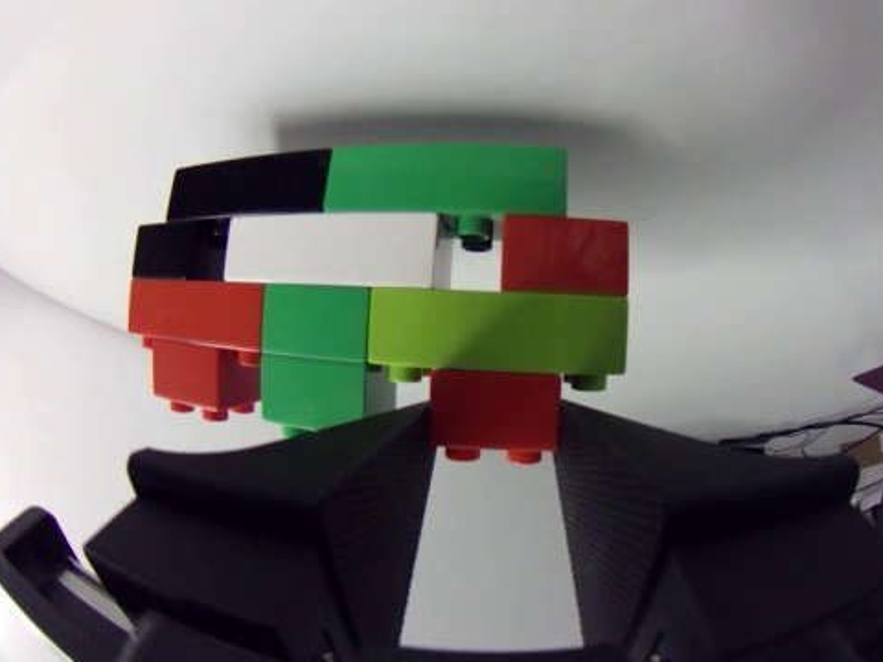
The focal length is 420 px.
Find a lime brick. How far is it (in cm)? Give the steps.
Pixel: (506, 331)
Edge pixels: (371, 326), (626, 336)
Size in pixels = √((626 - 371)² + (336 - 326)²) = 255 px
Actual size ≈ 6.3 cm
Distance from the camera = focal length × actual size / size in pixels = 420 × 6.3 / 255 = 10.4 cm
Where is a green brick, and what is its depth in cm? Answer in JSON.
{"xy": [389, 177], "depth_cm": 10.3}
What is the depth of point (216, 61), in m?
0.105
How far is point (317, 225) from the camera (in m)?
0.104
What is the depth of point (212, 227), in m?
0.113
